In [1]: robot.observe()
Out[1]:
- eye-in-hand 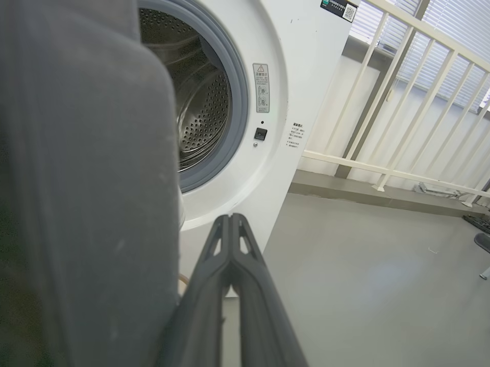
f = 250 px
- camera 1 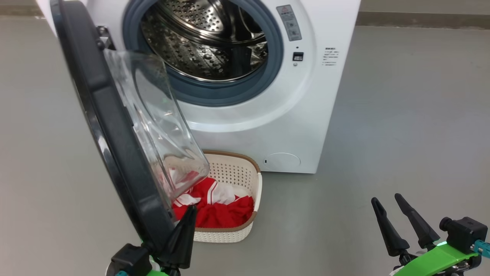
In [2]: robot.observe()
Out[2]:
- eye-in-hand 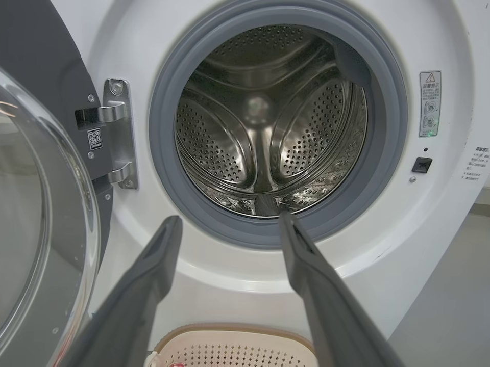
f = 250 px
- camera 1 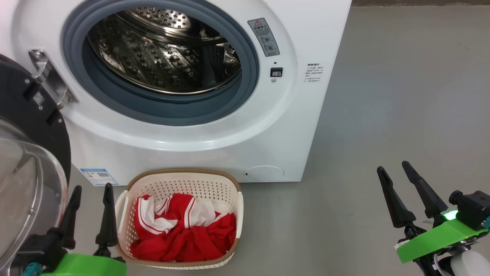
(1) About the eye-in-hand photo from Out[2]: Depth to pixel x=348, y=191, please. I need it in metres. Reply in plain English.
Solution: Maybe 0.38 metres.
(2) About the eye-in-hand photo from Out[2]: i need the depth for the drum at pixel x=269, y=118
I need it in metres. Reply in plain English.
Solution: Close to 0.60 metres.
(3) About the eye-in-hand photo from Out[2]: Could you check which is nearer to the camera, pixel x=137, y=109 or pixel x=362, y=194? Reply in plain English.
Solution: Pixel x=137, y=109 is closest.
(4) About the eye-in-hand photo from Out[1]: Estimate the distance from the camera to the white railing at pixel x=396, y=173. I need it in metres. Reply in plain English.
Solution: Depth: 1.56 metres.
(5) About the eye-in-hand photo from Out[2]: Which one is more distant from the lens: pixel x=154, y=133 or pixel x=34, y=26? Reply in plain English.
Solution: Pixel x=154, y=133, it's more distant.
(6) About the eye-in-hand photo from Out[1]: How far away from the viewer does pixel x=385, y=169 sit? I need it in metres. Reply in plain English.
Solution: About 1.54 metres from the camera.
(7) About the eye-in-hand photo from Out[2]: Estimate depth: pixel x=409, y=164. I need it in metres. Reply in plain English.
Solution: Close to 0.34 metres.
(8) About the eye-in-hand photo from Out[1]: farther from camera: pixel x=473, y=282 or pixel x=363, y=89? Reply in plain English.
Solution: Pixel x=363, y=89 is the farther one.
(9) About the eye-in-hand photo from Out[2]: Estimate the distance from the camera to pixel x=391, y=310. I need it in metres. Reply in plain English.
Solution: About 0.46 metres from the camera.
